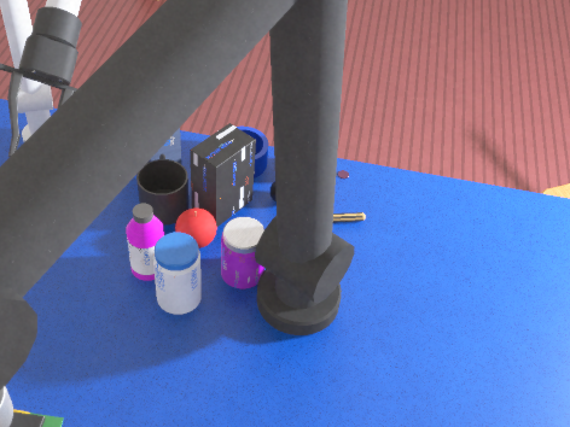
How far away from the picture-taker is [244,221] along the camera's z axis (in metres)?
1.123

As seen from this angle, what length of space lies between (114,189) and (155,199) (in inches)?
25.93

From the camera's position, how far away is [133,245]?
3.623 feet

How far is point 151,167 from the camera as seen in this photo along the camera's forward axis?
4.081ft

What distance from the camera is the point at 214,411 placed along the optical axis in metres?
1.022

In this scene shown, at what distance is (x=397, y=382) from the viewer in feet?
3.523

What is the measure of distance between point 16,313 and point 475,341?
80.4cm

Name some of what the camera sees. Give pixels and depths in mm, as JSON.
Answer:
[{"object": "jar", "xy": [178, 273], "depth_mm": 1045}, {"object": "box", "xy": [222, 173], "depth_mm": 1163}, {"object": "bottle", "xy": [143, 240], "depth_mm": 1092}]

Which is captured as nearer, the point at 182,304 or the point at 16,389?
the point at 16,389

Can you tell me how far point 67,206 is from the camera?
0.515 m

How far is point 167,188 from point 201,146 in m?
0.161

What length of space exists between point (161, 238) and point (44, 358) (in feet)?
0.799

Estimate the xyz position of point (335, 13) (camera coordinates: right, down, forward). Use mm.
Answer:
(47, -187, 676)

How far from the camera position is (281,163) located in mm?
862

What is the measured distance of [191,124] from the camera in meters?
2.801

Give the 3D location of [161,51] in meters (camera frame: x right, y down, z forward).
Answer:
(-0.093, -0.122, 0.543)
